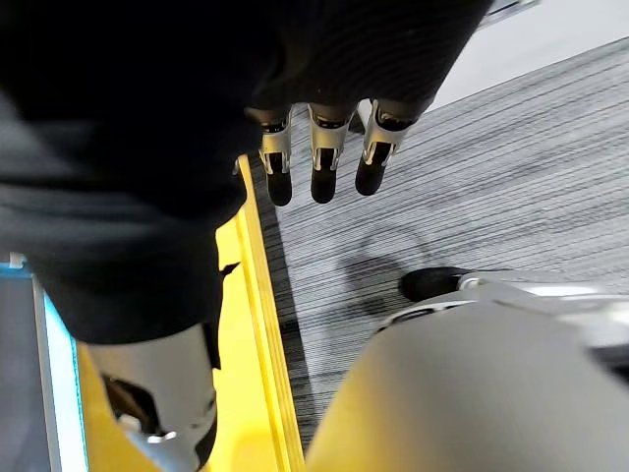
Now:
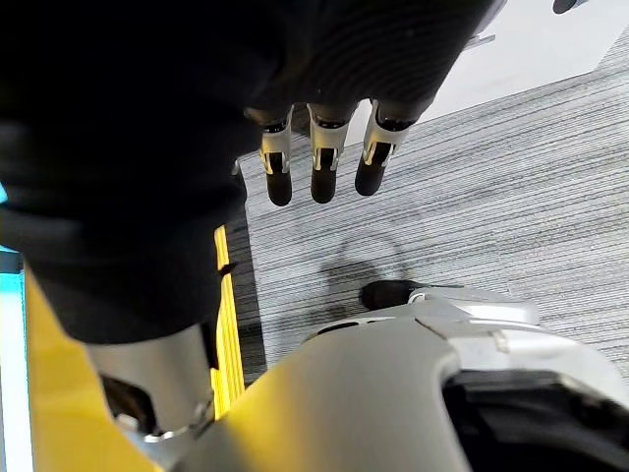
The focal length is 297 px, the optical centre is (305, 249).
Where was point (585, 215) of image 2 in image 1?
out of view
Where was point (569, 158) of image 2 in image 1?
[623, 126]
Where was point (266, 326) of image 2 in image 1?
[304, 322]
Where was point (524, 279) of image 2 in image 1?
[580, 258]
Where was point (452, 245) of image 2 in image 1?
[498, 227]
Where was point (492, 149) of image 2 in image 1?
[537, 122]
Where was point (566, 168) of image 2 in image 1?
[621, 136]
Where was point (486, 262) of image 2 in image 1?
[536, 242]
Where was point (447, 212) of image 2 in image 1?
[490, 193]
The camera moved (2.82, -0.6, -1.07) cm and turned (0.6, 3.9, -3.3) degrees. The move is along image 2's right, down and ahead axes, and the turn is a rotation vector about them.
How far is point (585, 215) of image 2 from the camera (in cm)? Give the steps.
In image 1: out of view, so can't triangulate
Depth ≈ 46.2 cm
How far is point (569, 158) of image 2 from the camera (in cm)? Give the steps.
In image 1: (623, 126)
Lens distortion: too large to triangulate
Depth ≈ 47.5 cm
